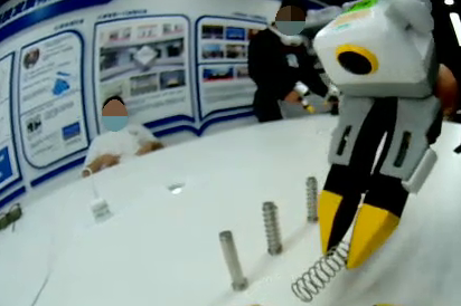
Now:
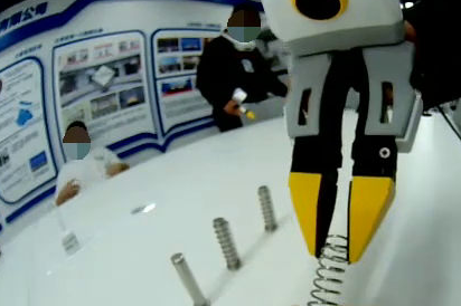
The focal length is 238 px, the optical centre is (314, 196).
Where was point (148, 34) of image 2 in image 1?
[192, 19]
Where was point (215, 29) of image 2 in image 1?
[261, 21]
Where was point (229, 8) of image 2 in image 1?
[277, 2]
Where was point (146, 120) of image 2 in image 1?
[184, 102]
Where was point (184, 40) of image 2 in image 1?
[228, 29]
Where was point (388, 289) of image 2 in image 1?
[421, 288]
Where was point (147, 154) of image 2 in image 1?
[182, 136]
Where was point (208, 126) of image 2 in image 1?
[247, 115]
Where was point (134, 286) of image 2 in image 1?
[169, 259]
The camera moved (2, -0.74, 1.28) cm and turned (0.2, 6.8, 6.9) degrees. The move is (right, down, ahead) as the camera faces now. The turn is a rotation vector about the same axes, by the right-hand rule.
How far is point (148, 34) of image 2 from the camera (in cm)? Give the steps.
In image 1: (192, 19)
Lens distortion: too large to triangulate
Estimated depth: about 139.6 cm
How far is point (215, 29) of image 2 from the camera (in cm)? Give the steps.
In image 1: (261, 21)
Lens distortion: too large to triangulate
Estimated depth: about 203.9 cm
